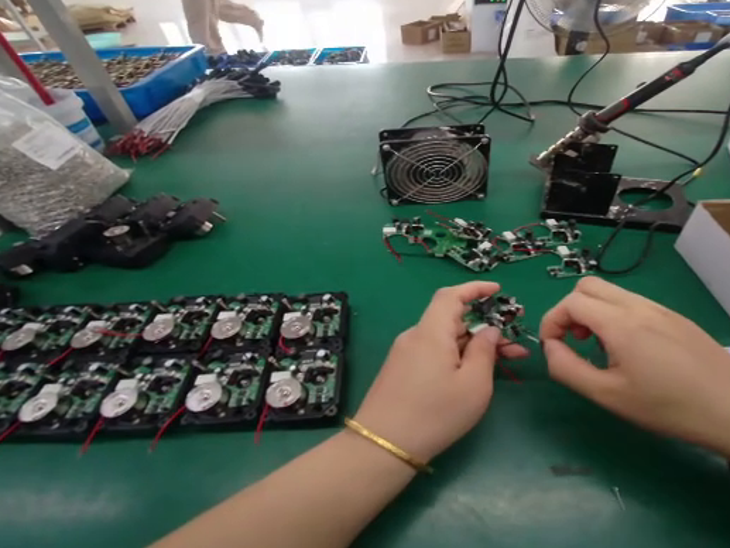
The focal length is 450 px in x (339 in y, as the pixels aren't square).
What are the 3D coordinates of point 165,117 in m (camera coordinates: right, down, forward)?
(-0.329, -0.346, 0.756)

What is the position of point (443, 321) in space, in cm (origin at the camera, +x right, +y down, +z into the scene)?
(5.0, 3.7, 28.7)

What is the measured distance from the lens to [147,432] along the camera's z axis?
1.193 feet

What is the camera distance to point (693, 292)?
386mm

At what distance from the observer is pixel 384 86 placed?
11.110 feet

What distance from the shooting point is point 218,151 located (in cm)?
79.8

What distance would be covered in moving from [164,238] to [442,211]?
1.027 feet

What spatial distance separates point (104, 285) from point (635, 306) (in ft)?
1.596

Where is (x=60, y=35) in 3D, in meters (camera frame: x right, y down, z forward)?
(-0.424, -0.443, 0.623)

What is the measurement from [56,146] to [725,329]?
28.44 inches

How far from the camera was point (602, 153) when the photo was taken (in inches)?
18.28

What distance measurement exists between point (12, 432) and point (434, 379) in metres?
0.295

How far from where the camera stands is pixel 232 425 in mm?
352

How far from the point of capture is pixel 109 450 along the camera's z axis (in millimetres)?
363

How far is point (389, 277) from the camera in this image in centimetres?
45.6

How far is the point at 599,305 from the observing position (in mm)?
264

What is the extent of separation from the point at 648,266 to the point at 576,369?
0.223 meters
